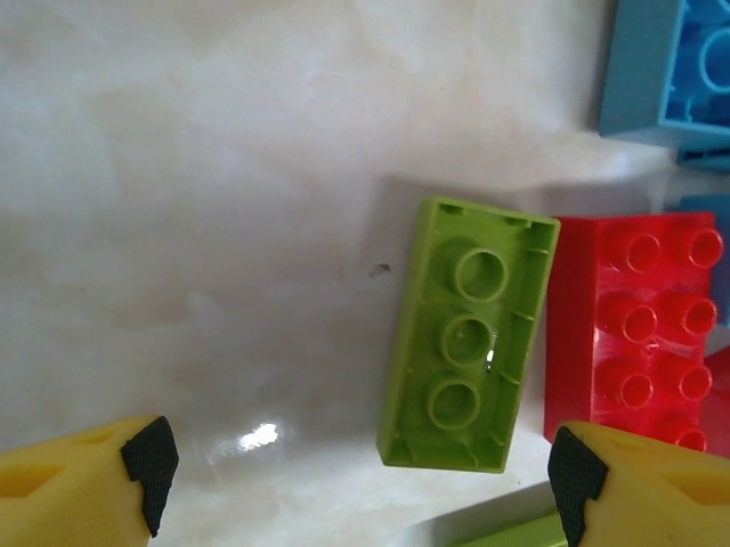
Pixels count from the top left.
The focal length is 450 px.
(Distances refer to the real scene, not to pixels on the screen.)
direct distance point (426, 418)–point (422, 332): 0.022 m
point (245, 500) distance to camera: 0.116 m
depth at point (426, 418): 0.111 m
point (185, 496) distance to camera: 0.113 m
